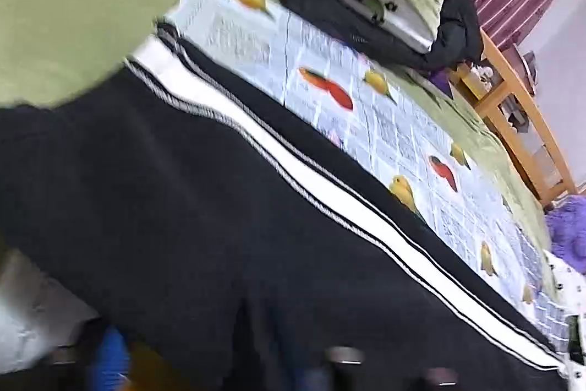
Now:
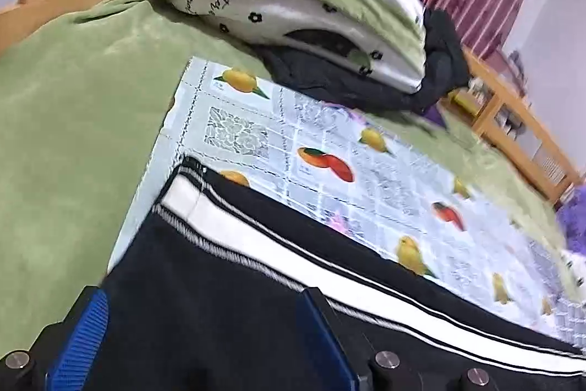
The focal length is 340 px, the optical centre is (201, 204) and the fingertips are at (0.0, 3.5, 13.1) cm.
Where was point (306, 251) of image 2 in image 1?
[287, 142]
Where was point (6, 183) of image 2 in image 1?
out of view
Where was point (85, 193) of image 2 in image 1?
[71, 60]
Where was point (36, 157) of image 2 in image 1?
[27, 27]
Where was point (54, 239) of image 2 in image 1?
[31, 96]
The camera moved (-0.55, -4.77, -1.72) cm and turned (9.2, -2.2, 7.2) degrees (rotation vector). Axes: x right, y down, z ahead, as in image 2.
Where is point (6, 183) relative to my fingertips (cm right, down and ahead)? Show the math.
Same point in image 1: out of view, so can't triangulate
Estimated depth ≈ 23.1 cm
Right of the camera ≈ -15.1 cm
Down from the camera ≈ -1.7 cm
From the fingertips = (right, down, depth) - fingertips = (-15.1, -1.7, 23.1) - (0.0, 3.5, 13.1) = (-15.1, -5.2, 10.0) cm
Between the fingers? no
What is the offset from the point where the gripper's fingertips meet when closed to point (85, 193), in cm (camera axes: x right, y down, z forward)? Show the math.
Same point in image 1: (71, 60)
Lens distortion: too large to triangulate
Estimated depth ≈ 25.8 cm
Right of the camera ≈ -9.2 cm
Down from the camera ≈ -0.9 cm
From the fingertips = (right, down, depth) - fingertips = (-9.2, -0.9, 25.8) - (0.0, 3.5, 13.1) = (-9.2, -4.4, 12.7) cm
Between the fingers? no
